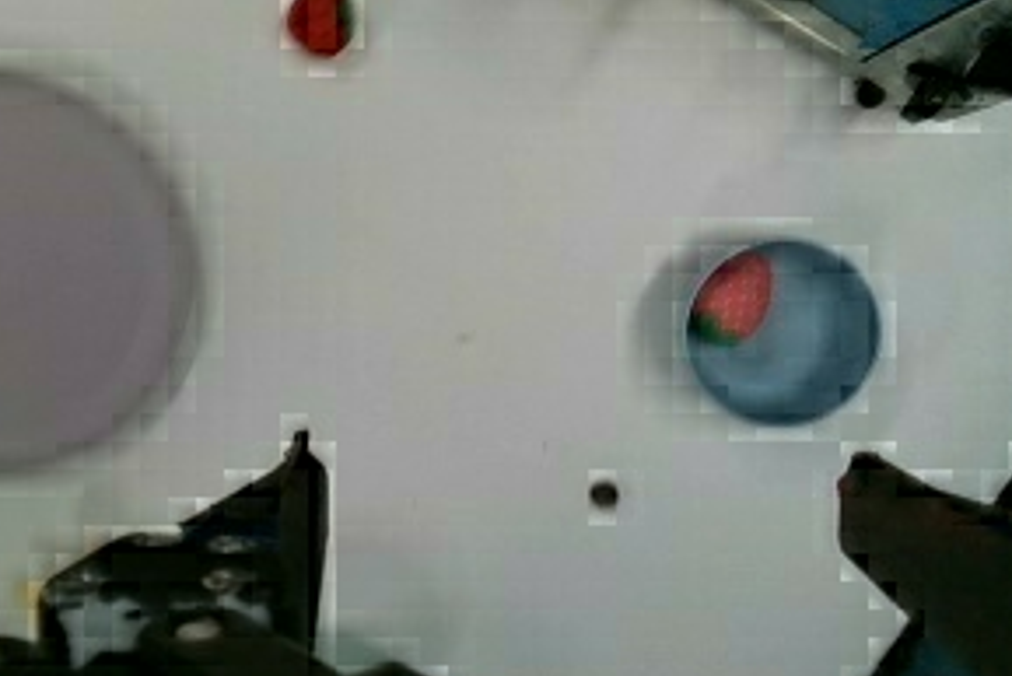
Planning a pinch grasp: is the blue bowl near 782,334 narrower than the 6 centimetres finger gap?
nope
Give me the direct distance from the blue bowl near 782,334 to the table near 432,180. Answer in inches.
About 8.2 inches.
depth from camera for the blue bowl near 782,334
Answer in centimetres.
About 58.8 centimetres from the camera.
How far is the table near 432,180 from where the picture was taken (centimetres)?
Around 58.9 centimetres.
